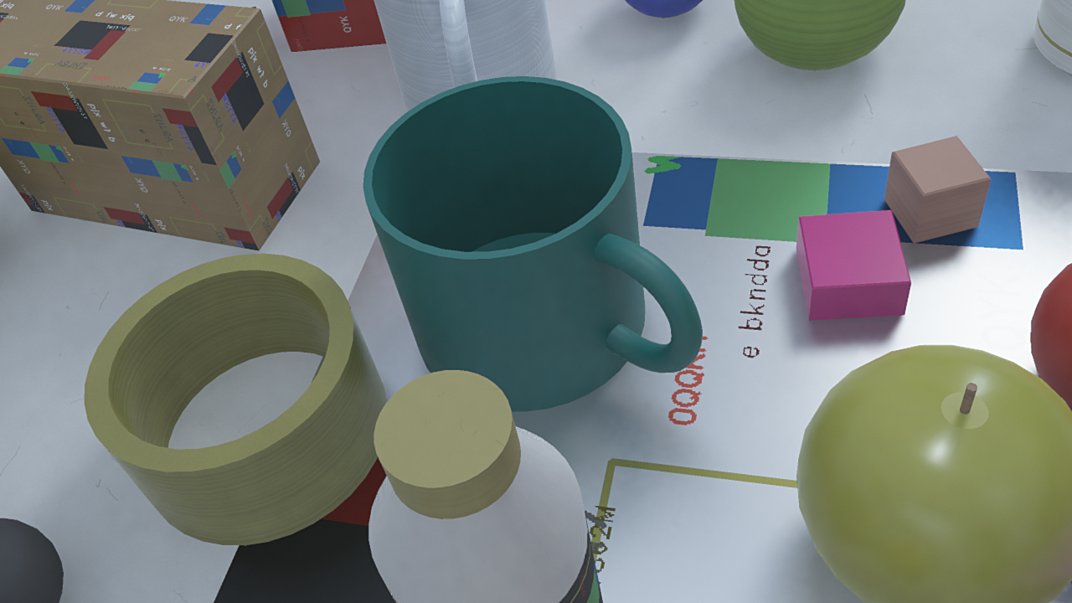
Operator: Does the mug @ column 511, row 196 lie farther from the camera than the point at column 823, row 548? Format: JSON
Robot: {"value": true}
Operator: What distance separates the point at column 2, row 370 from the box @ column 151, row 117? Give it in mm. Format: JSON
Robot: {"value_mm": 124}
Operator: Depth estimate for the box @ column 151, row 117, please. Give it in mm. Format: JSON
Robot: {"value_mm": 396}
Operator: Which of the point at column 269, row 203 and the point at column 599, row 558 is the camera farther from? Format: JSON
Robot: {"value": "point at column 269, row 203"}
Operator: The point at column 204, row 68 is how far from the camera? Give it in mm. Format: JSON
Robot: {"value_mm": 391}
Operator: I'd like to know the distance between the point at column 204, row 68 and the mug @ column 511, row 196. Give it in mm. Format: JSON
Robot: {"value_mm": 128}
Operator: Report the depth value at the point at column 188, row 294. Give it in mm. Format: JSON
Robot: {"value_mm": 368}
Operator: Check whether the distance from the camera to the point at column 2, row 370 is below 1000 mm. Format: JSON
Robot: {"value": true}
